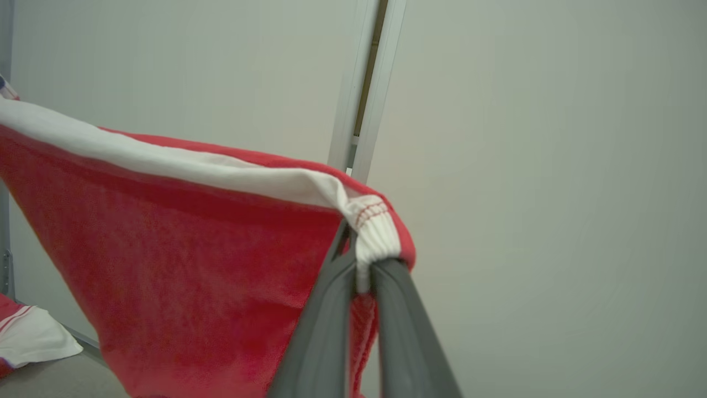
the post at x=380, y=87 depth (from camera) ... 0.480 m
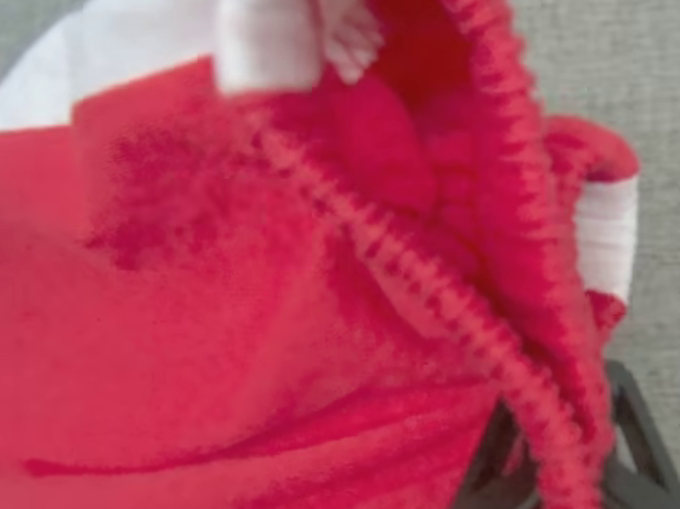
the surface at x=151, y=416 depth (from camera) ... 0.161 m
